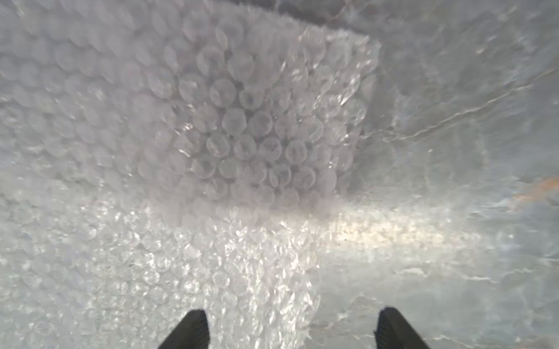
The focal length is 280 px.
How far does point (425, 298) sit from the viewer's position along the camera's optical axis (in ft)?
0.469

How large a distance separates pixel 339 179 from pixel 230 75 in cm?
6.2

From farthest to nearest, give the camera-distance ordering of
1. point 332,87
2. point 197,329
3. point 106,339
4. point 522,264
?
point 106,339 → point 522,264 → point 332,87 → point 197,329

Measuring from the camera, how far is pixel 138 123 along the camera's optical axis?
121 mm

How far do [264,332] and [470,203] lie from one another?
11.9 cm

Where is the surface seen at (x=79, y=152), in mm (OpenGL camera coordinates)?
(-88, 9, -126)

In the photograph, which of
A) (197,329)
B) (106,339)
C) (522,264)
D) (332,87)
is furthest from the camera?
(106,339)

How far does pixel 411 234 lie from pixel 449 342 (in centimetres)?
6.7

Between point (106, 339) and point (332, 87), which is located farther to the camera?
point (106, 339)

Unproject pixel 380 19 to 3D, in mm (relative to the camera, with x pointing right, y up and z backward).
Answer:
(38, 54, -104)

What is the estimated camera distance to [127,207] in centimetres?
13.4

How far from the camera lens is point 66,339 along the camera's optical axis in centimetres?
16.4

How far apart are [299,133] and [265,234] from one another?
4.9 centimetres

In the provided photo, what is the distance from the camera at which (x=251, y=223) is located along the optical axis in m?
0.134

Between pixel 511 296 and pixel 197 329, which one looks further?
pixel 511 296

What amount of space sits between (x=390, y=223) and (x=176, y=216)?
99 millimetres

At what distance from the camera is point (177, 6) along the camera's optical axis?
0.349 feet

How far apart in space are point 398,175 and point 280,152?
0.052 meters

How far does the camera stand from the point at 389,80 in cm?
11.0

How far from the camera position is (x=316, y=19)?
10.5 cm

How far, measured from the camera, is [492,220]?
0.417 feet

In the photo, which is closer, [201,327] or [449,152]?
[201,327]

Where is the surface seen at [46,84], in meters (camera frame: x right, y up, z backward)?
(-0.096, 0.035, -0.117)
